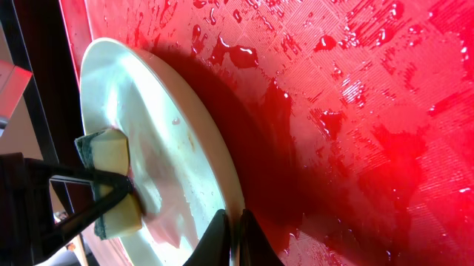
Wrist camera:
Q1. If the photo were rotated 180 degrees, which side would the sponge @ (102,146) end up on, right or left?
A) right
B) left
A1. A

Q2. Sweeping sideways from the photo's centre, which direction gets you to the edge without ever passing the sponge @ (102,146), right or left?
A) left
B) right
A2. B

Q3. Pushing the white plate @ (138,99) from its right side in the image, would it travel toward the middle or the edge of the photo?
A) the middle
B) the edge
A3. B

